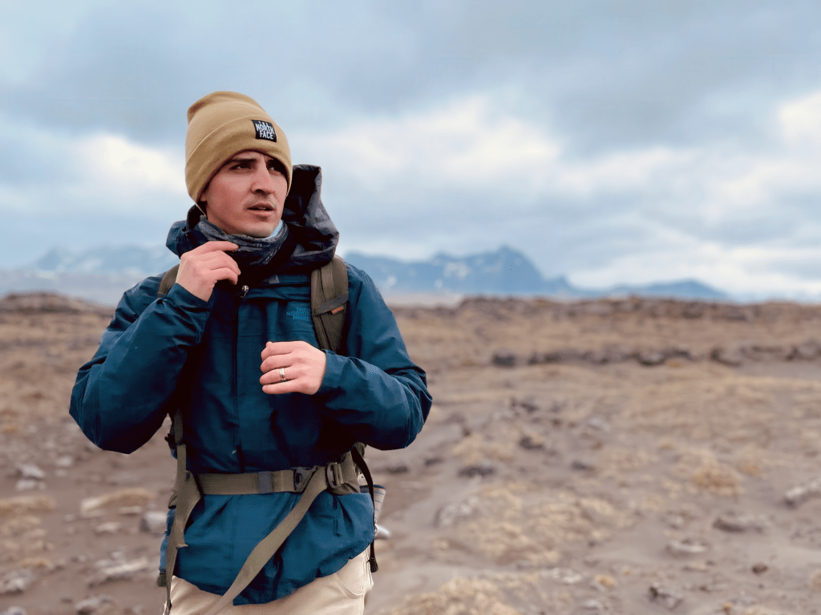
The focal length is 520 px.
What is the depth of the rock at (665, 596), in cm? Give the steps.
Edges: (649, 587), (680, 602)
Actual span ~ 31.7 cm
Span in the image = sqrt((680 - 649)**2 + (602 - 587)**2) = 34 px
Distance from the camera = focal length * actual span / span in the image = 520 * 31.7 / 34 = 484.8 cm
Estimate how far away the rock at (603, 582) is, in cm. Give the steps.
Edges: (593, 578), (616, 585)
Actual span ~ 23.1 cm
Span in the image = sqrt((616 - 593)**2 + (585 - 578)**2) = 24 px
Distance from the camera = focal length * actual span / span in the image = 520 * 23.1 / 24 = 500.5 cm
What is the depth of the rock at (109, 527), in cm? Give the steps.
Edges: (95, 528), (121, 527)
Actual span ~ 33.5 cm
Span in the image = sqrt((121 - 95)**2 + (528 - 527)**2) = 26 px
Distance from the camera = focal length * actual span / span in the image = 520 * 33.5 / 26 = 670.0 cm
